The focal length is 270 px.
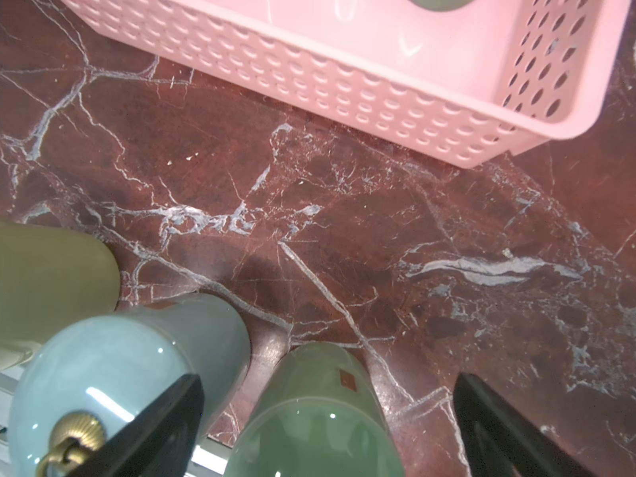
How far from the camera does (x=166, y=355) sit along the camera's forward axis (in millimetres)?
117

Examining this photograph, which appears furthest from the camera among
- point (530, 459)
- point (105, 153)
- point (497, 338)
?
point (105, 153)

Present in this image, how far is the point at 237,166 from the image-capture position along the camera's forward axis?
8.24 inches

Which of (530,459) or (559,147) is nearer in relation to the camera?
(530,459)

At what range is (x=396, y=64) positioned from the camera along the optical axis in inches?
8.11

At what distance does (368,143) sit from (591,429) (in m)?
0.252

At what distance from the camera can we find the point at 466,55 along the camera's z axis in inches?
8.01

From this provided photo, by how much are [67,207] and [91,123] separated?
0.064m

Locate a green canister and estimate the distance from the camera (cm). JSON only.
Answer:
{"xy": [315, 429], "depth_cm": 11.2}

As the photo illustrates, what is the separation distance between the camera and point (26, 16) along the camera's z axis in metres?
0.223

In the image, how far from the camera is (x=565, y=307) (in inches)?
7.57

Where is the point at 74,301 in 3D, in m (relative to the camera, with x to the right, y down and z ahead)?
(-0.150, 0.036, 0.171)

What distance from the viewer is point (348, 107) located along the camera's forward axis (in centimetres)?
17.5

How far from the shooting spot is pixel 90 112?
0.217 m

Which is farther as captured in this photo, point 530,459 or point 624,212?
point 624,212

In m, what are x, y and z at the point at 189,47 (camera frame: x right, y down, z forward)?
(-0.085, -0.118, 0.178)

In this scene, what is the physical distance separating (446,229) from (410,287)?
0.163 feet

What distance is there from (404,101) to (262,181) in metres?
0.114
